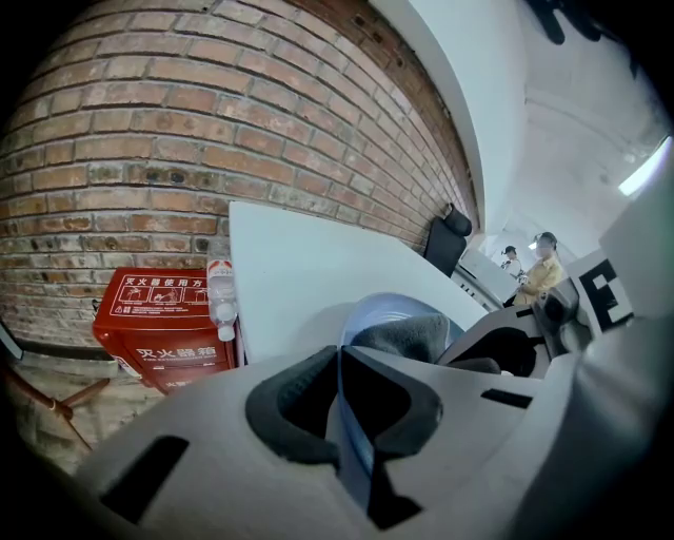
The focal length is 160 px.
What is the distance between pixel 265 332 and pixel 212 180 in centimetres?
39.0

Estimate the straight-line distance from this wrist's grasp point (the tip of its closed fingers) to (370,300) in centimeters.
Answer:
6.4

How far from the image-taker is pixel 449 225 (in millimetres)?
1020

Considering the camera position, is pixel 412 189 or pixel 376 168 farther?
pixel 412 189

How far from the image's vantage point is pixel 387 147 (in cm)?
48.3

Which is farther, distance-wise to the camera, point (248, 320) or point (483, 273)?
point (483, 273)

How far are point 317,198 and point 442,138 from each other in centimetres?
74.3

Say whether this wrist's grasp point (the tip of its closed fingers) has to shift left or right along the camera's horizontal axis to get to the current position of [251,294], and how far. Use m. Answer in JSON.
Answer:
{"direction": "left", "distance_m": 0.101}

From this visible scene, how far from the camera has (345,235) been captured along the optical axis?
488 millimetres

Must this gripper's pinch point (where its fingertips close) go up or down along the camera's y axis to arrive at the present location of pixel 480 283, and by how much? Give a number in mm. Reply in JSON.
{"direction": "down", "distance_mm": 82}

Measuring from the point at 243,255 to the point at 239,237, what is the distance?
0.053m

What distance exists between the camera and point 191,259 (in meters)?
0.366

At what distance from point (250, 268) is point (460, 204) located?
164.5cm

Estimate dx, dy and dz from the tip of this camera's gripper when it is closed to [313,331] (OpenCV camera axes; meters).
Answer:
(-0.033, 0.011, 0.045)

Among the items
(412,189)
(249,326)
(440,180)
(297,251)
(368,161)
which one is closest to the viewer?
(249,326)

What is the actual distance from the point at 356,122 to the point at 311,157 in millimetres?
184

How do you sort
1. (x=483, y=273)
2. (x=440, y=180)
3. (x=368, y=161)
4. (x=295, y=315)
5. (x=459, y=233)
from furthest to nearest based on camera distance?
(x=483, y=273)
(x=459, y=233)
(x=440, y=180)
(x=368, y=161)
(x=295, y=315)

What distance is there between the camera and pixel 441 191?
33.81 inches

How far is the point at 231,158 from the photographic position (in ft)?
0.944

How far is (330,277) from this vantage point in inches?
10.02

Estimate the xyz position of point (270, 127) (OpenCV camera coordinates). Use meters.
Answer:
(-0.161, -0.339, 0.288)

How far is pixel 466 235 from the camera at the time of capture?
109.3cm

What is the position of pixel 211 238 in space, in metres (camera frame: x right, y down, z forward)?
(-0.352, -0.084, 0.372)

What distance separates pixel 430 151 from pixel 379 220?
1.435 ft

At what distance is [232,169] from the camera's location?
0.304 m

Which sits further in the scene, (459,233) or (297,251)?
(459,233)

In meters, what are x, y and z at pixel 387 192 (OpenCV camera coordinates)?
(0.212, -0.328, 0.628)
